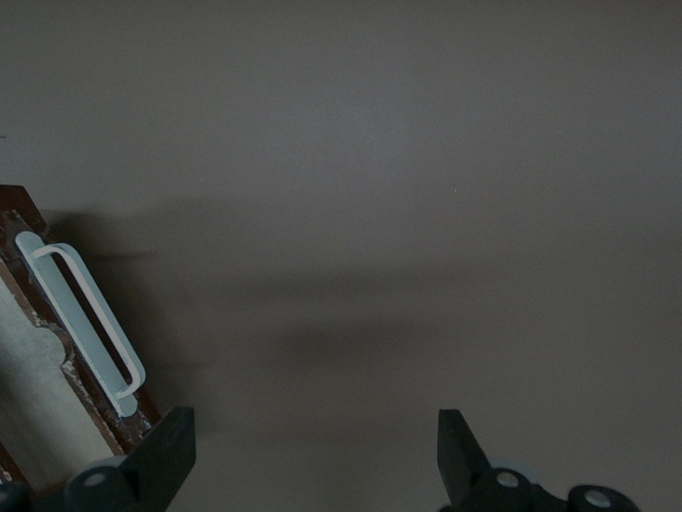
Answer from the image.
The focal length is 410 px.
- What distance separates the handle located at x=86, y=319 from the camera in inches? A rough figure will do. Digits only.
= 17
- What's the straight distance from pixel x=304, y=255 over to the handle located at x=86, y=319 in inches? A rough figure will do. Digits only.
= 10
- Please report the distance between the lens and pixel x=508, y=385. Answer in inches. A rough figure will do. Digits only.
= 24
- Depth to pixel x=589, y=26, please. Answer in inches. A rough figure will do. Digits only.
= 20
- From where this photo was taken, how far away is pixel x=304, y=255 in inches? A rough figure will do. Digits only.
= 22
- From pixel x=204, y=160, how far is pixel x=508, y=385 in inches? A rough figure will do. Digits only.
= 21
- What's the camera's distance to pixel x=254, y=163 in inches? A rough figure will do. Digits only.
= 21
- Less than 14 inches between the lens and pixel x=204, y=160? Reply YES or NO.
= NO.
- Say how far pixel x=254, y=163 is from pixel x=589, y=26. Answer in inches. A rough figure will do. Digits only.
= 18
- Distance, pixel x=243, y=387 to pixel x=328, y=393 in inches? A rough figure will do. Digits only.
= 5
